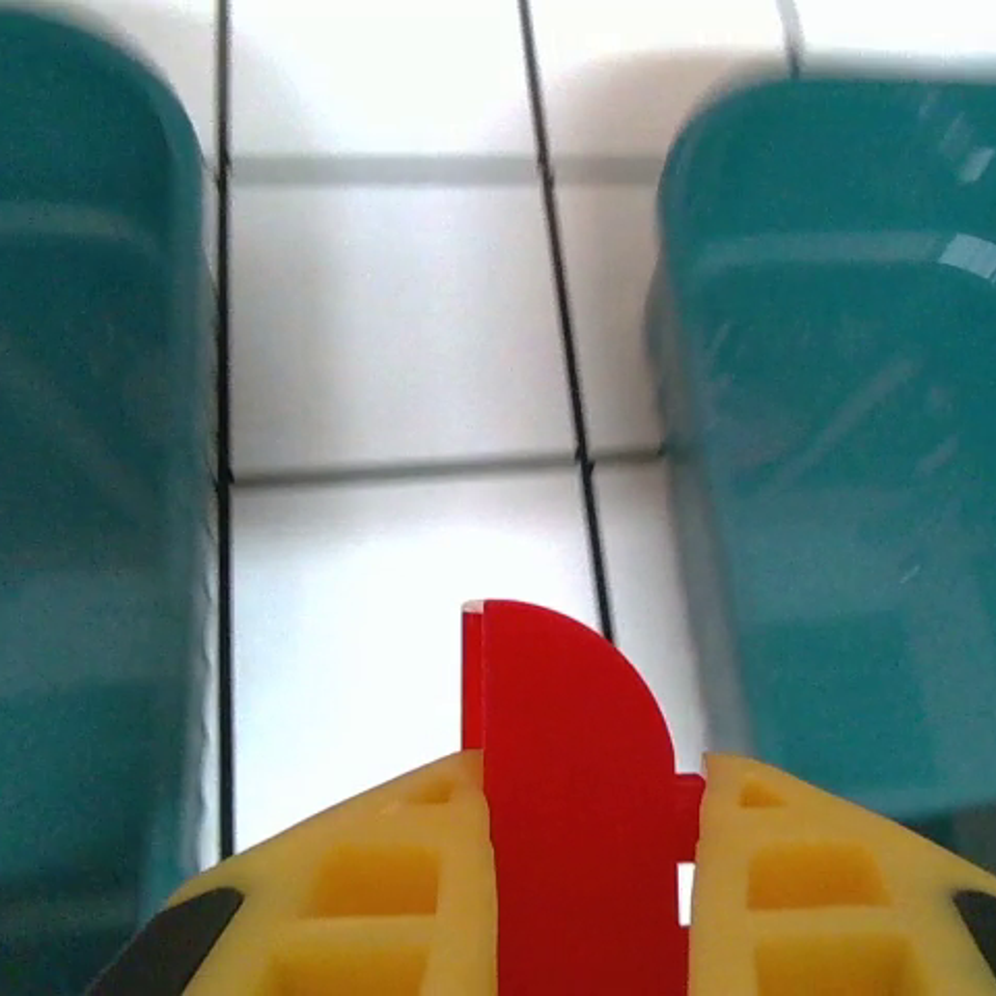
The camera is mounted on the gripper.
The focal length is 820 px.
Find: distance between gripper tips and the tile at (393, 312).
18cm from the fingertips.
